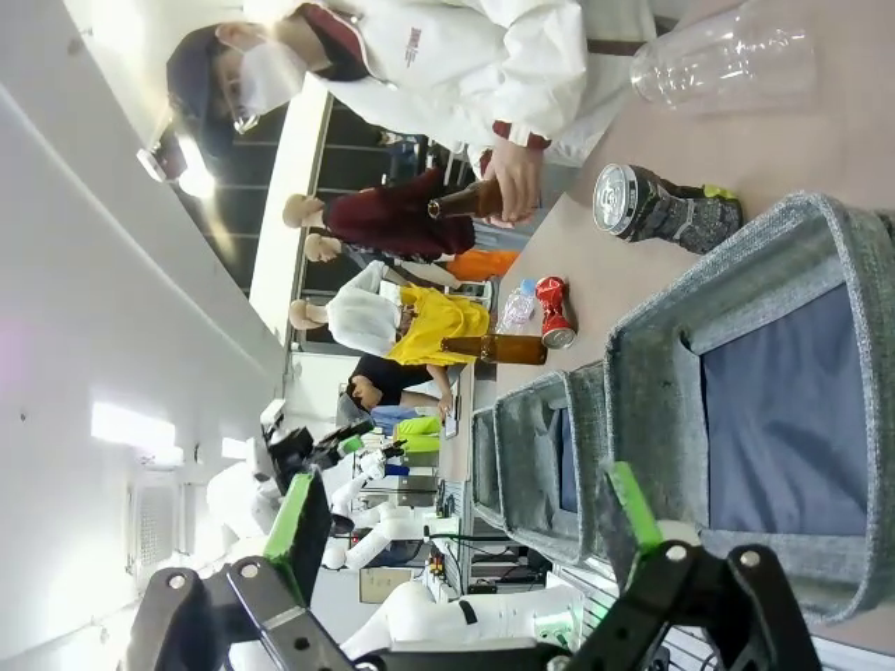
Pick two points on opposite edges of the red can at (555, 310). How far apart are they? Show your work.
Actual size ≈ 11.9 cm
Edges: (550, 277), (561, 348)
Size in pixels = √((561 - 550)² + (348 - 277)²) = 72 px
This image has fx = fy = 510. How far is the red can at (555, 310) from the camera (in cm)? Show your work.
Depth = focal length × actual size / size in pixels = 510 × 11.9 / 72 = 84.3 cm
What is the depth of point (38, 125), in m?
1.477
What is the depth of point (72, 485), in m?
1.797
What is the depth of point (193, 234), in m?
3.200
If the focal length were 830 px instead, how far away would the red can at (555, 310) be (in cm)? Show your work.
Depth = focal length × actual size / size in pixels = 830 × 11.9 / 72 = 137.2 cm
